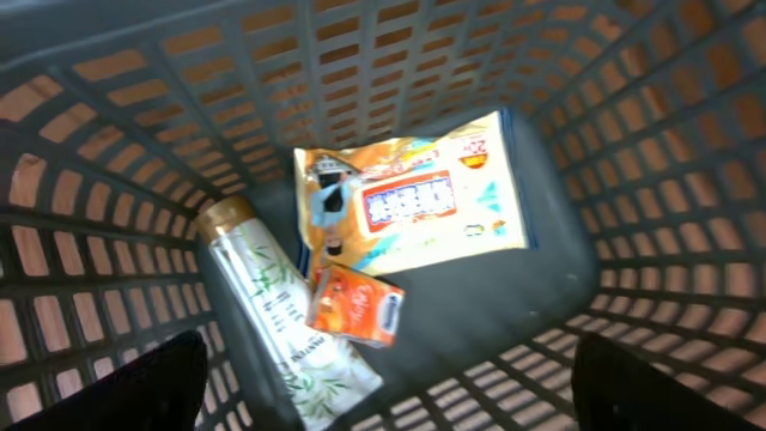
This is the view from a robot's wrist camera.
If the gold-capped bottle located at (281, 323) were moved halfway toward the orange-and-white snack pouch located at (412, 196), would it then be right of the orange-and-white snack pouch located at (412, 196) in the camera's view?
no
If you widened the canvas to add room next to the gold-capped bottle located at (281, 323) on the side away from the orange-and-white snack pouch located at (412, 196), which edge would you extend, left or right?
left
